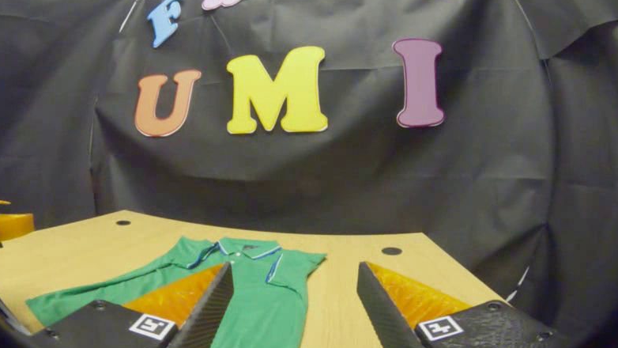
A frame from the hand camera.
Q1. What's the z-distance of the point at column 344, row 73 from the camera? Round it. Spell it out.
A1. Seventy-two centimetres.

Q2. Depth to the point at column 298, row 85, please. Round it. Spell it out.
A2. Seventy-five centimetres.

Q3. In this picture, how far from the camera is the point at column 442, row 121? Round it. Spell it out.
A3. Sixty-six centimetres.

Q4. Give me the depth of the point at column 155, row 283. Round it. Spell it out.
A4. Forty centimetres.

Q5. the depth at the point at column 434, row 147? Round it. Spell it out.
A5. Sixty-nine centimetres.

